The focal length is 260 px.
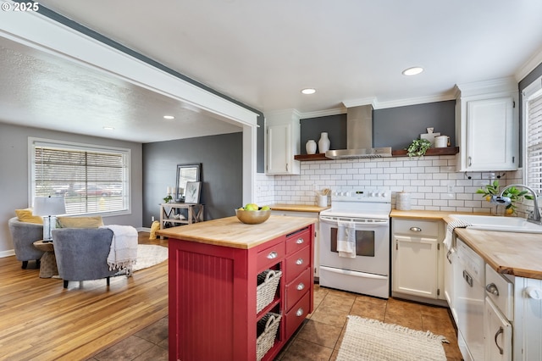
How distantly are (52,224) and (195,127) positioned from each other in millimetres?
2610

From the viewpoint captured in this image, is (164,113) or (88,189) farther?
(88,189)

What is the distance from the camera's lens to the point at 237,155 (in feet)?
17.6

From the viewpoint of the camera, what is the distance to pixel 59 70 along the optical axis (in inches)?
95.0

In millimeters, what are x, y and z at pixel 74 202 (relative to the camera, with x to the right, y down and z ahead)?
(-4165, 475, 5488)

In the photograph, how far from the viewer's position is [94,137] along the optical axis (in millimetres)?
5742

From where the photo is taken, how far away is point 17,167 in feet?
15.2

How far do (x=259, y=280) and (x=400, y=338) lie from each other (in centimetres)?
128

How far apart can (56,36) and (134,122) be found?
3068 mm

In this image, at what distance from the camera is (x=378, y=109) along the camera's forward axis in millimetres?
3434

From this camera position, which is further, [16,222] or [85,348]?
[16,222]

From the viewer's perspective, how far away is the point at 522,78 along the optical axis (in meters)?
2.40

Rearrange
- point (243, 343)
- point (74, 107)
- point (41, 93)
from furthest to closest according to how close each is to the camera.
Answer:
point (74, 107) > point (41, 93) > point (243, 343)

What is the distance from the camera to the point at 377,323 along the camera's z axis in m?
2.32

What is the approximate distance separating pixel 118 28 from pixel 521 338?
106 inches

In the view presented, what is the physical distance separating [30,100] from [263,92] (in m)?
2.94

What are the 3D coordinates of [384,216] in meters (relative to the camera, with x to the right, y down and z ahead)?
(1.21, 0.38, 2.77)

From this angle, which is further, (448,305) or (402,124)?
(402,124)

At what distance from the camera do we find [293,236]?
6.47ft

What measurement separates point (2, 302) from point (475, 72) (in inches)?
209

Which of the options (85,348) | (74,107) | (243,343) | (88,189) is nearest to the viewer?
(243,343)

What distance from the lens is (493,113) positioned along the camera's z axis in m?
2.61

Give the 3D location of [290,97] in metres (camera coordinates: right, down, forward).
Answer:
(0.23, -1.01, 3.15)
